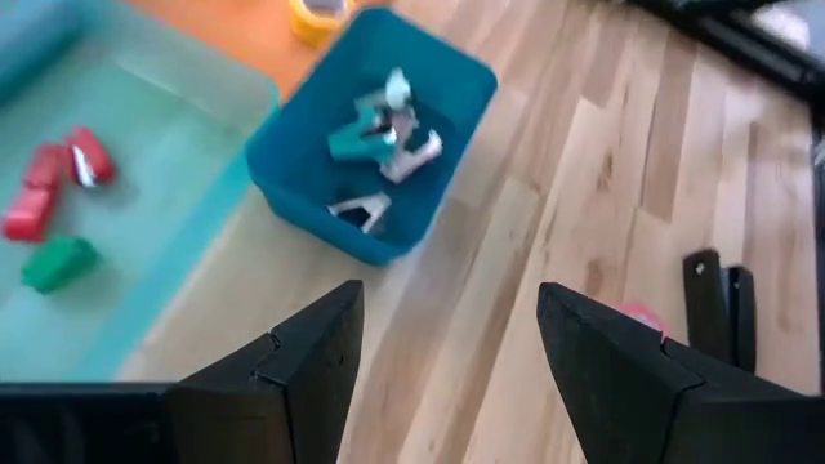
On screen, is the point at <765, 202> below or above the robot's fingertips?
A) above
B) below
A) above
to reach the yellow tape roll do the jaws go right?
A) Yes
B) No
B) No
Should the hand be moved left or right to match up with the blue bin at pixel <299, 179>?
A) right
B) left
B) left
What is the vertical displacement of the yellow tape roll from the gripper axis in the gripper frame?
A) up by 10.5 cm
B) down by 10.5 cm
A) up by 10.5 cm
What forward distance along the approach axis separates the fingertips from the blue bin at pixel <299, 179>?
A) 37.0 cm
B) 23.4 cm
B) 23.4 cm
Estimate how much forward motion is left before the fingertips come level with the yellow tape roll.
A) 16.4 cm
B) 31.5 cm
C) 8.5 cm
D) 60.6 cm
B) 31.5 cm
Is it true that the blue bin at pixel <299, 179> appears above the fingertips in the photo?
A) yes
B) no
A) yes
